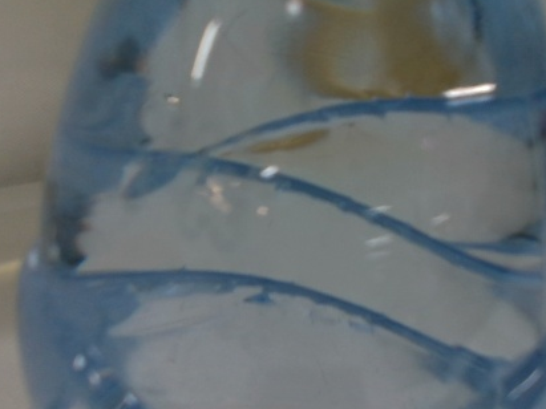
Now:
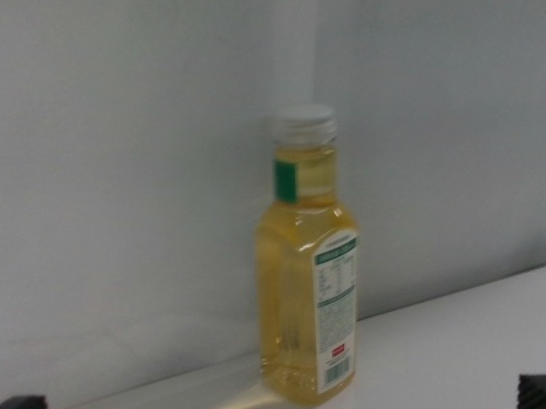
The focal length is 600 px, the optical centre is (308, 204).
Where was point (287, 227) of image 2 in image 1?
out of view
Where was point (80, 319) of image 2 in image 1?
out of view
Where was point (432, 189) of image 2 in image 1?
out of view
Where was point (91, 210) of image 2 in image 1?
out of view
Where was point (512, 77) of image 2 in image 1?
out of view
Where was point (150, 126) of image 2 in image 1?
out of view
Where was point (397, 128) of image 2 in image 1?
out of view
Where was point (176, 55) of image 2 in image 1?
out of view
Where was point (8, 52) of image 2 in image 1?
out of view
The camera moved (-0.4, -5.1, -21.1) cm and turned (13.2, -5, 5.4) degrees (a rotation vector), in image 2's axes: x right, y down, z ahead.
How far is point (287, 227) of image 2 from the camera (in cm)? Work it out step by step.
Same point in image 1: out of view, so can't triangulate
Depth by eye: about 34.0 cm
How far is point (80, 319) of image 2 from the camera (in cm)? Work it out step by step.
Same point in image 1: out of view, so can't triangulate
Depth by eye: about 38.1 cm
